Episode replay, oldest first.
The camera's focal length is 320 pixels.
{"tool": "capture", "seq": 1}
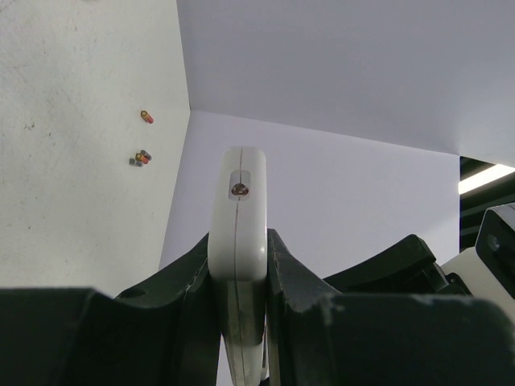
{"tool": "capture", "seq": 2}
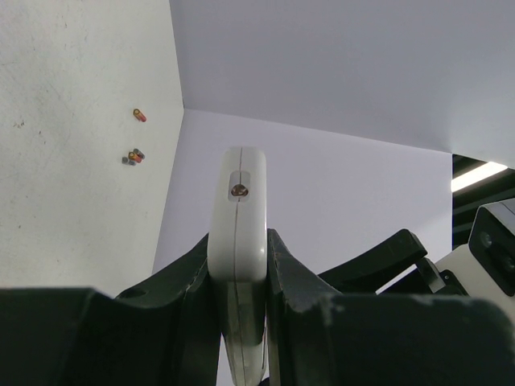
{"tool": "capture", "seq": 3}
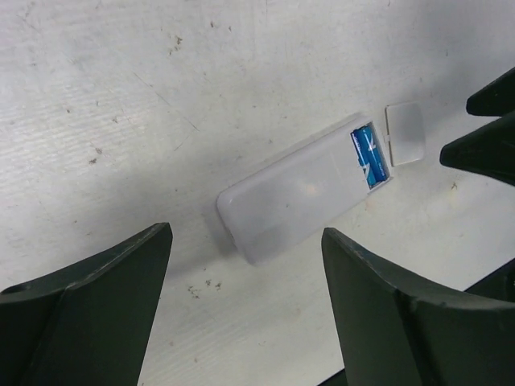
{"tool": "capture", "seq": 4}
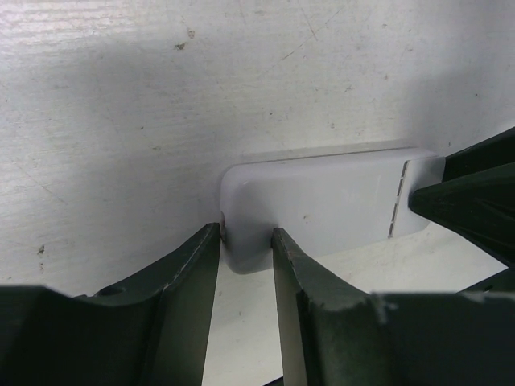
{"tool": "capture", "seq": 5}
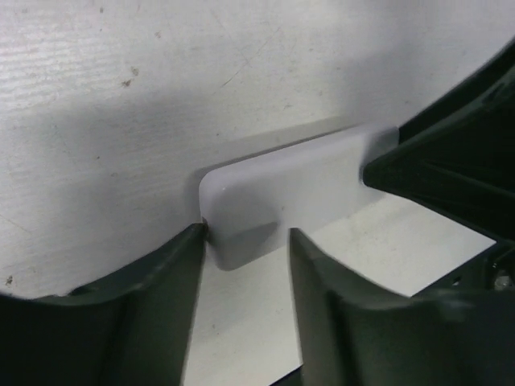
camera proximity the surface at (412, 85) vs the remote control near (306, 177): The remote control near (306, 177).
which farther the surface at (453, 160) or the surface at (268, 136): The surface at (268, 136).
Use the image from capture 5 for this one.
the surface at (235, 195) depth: 5.7 inches.
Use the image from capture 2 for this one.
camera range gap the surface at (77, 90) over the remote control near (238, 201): 8.6 inches.
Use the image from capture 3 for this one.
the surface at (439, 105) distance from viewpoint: 10.7 inches.
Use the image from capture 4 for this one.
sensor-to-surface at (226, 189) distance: 5.5 inches.
